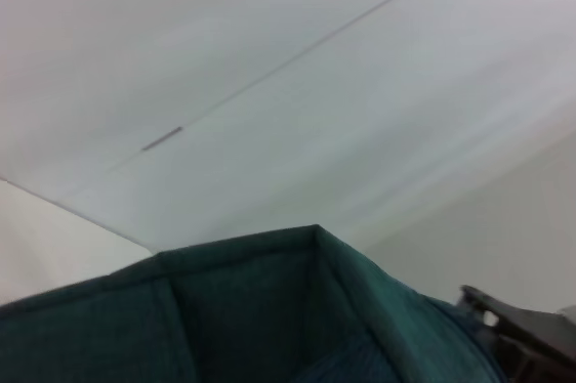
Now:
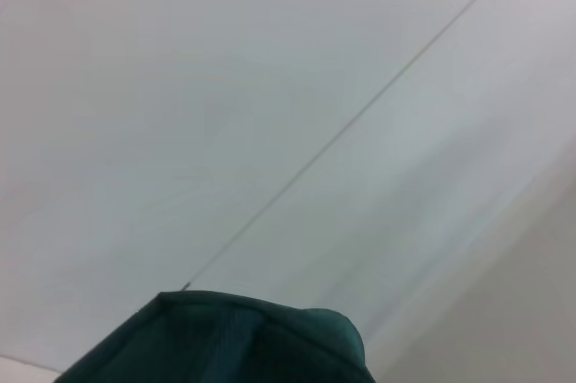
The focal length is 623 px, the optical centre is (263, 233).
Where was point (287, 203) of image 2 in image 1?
[308, 61]
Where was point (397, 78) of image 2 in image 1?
out of view
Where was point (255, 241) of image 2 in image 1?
[262, 95]
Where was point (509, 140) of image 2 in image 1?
[561, 53]
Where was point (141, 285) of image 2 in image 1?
[124, 113]
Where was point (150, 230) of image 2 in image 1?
[145, 52]
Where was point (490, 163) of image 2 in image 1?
[532, 72]
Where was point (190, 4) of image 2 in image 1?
out of view
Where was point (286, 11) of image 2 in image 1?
out of view
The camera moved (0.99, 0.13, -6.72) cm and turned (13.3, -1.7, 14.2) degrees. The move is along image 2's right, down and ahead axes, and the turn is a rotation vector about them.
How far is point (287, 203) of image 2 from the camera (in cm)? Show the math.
Same point in image 1: (308, 61)
Lens distortion: small
Without the rotation = (308, 61) rotated by (-13.3, 1.7, -14.2) degrees = (300, 200)
Disparity in x = 300 - 287 = 13 px
Pixels from centre = 300 - 263 = 37 px
Depth = (focal length · move right - pixels from centre · move ahead) / disparity = (623 · 0.99 - 37 · (-6.72)) / 13 = (616.77 - (-248.64)) / 13 = 865.41 / 13 = 66.6 cm
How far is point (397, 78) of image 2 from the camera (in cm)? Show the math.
Same point in image 1: out of view, so can't triangulate
Depth ≈ 64.1 cm
